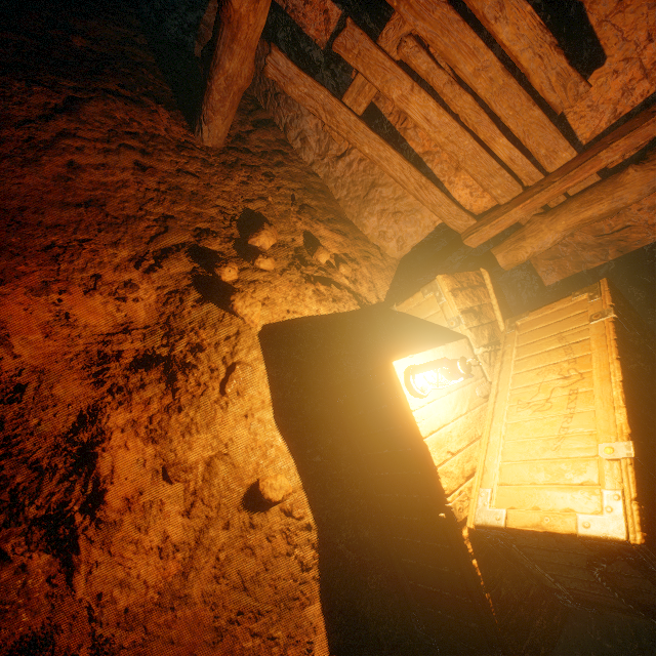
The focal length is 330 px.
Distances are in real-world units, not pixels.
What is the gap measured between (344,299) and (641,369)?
234 centimetres

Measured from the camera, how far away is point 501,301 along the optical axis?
3.47 m

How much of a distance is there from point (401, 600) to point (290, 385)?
6.21 ft

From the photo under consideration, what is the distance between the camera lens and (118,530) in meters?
1.95

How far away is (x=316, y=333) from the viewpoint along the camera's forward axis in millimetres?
3084

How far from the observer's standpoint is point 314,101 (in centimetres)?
312

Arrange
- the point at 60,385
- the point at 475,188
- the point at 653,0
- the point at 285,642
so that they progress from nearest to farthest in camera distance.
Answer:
the point at 60,385
the point at 285,642
the point at 653,0
the point at 475,188

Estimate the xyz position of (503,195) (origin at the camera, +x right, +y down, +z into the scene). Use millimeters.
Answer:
(1823, -1377, 3402)

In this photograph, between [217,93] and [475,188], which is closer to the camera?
[217,93]

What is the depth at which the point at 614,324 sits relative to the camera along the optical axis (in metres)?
2.27

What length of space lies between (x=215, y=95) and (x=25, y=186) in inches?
68.6

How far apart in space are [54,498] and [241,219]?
2650 millimetres

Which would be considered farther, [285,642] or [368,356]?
[368,356]

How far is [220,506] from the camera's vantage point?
2223mm

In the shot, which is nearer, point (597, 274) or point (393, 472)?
point (393, 472)

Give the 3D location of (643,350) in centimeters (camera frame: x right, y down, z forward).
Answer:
(230, 16, 239)

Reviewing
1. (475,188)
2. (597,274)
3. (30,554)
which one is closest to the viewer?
(30,554)

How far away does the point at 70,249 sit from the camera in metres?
2.41

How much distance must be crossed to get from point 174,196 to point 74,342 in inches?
62.7

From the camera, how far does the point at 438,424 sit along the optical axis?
228cm

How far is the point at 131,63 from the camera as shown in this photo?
3326 millimetres

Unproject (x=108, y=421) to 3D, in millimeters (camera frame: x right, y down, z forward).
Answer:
(-1401, 598, 2090)

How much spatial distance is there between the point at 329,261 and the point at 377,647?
3.37 meters
